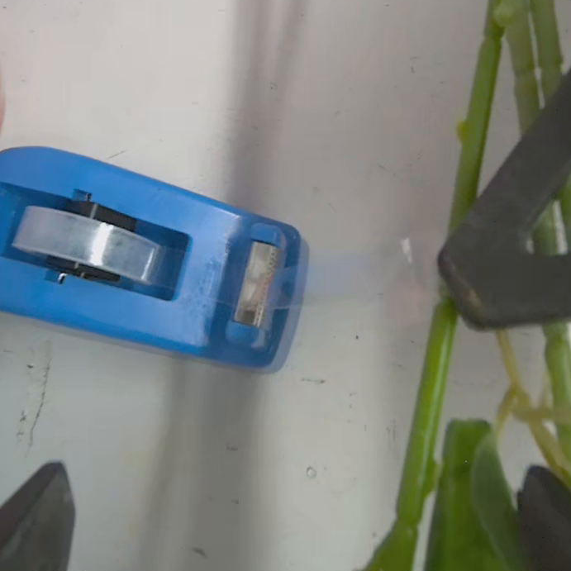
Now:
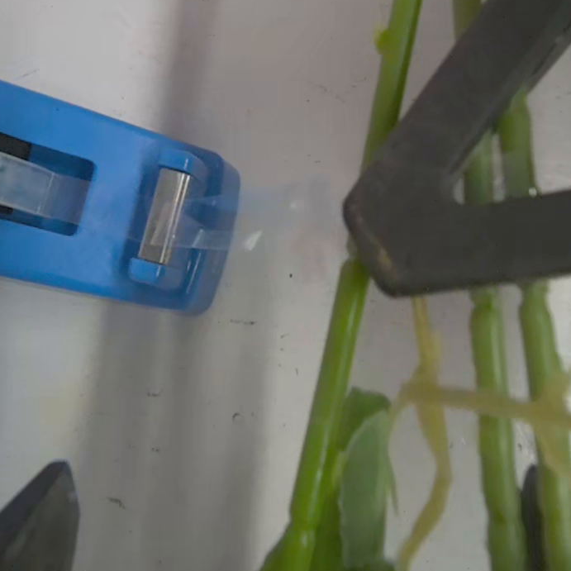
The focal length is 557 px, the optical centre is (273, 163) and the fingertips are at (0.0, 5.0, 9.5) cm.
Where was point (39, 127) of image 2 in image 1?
[144, 205]
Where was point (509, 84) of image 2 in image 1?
[568, 164]
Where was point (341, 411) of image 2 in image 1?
[443, 434]
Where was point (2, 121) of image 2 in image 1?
[114, 200]
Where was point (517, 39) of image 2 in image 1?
out of view
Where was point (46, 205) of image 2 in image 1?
[149, 273]
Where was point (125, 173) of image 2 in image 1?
[215, 245]
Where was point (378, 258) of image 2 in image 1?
[469, 298]
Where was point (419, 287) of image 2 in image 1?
[503, 320]
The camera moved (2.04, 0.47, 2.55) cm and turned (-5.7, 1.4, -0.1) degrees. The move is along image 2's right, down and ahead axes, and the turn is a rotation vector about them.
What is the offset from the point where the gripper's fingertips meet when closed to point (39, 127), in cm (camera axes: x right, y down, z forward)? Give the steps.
Same point in image 1: (144, 205)
Lens distortion: small
Corrected for the turn = (144, 205) rotated by (5.7, -1.4, 0.1) degrees = (130, 149)
Shift in x = 130 - 39 = 91 px
Pixels from centre = 130 - 273 = -143 px
Depth = (focal length * move right - pixels from centre * move ahead) / shift = (557 * 2.04 - (-143) * 2.55) / 91 = (1136.28 - (-364.65)) / 91 = 1500.93 / 91 = 16.5 cm
Right of the camera = (x - centre x) * depth / focal length = (39 - 273) * 16.5 / 557 = -6.9 cm
Down from the camera = (y - centre y) * depth / focal length = (127 - 163) * 16.5 / 557 = -1.1 cm
Offset = (right, down, depth) - fingertips = (-6.9, -1.1, 16.5) - (0.0, 5.0, 9.5) = (-6.9, -6.1, 7.0) cm
Between the fingers? no
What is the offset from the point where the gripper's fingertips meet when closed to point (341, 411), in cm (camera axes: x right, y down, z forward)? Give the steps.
Same point in image 1: (443, 434)
Lens distortion: small
Corrected for the turn = (443, 434) rotated by (5.7, -1.4, 0.1) degrees = (421, 367)
Shift in x = 421 - 341 = 80 px
Pixels from centre = 421 - 273 = 148 px
Depth = (focal length * move right - pixels from centre * move ahead) / shift = (557 * 2.04 - 148 * 2.55) / 80 = (1136.28 - 377.4) / 80 = 758.88 / 80 = 9.5 cm
Right of the camera: about 1.1 cm
Down from the camera: about 4.0 cm
Offset = (right, down, depth) - fingertips = (1.1, 4.0, 9.5) - (0.0, 5.0, 9.5) = (1.1, -1.0, 0.0) cm
Between the fingers? yes
